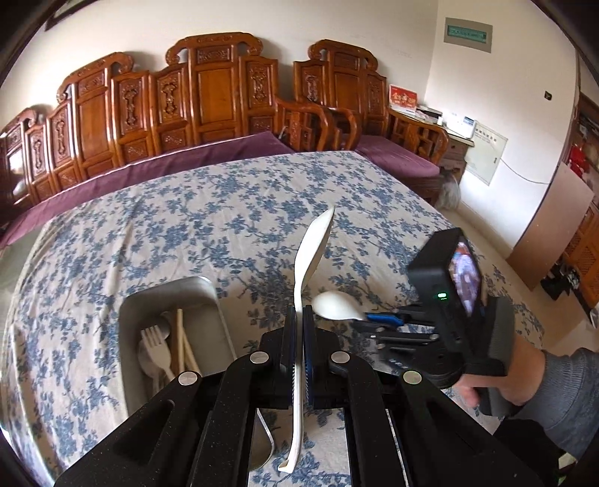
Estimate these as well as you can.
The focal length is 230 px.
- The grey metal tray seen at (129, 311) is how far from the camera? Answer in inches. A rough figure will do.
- Roughly 8in from the viewpoint.
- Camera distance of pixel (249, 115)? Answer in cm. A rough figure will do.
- I'd say 106cm.
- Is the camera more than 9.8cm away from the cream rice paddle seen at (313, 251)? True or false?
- true
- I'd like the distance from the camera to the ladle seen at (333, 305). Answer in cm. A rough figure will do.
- The ladle seen at (333, 305) sits about 27cm away.
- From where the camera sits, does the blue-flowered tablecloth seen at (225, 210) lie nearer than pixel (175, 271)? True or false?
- false
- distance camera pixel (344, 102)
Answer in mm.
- About 1217mm from the camera.
